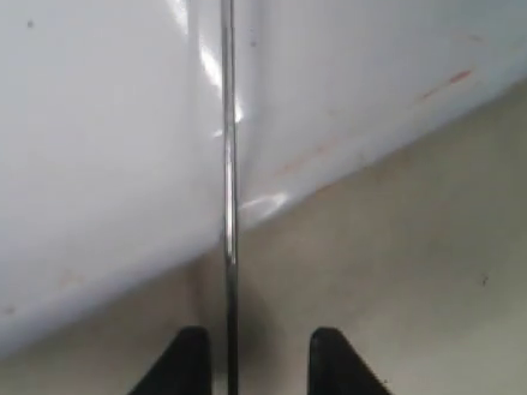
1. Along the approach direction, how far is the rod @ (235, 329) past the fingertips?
1.5 centimetres
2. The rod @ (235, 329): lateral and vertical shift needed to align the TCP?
0.6 centimetres left and 0.0 centimetres up
